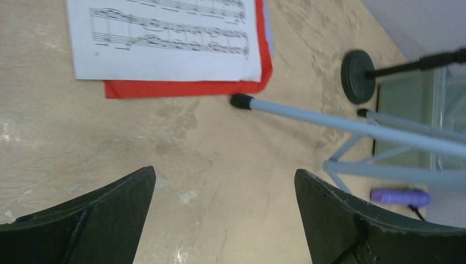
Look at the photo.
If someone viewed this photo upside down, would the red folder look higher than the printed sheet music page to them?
yes
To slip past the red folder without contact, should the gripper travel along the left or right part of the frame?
right
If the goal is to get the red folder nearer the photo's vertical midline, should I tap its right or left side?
left
